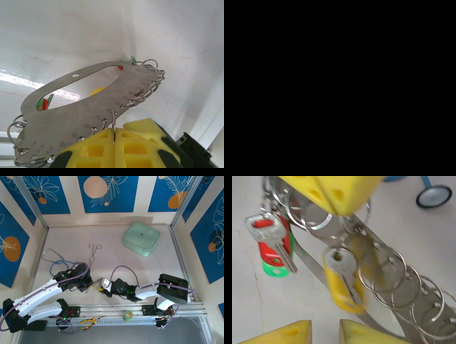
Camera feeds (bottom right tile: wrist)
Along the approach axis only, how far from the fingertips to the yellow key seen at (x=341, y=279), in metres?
0.027 m
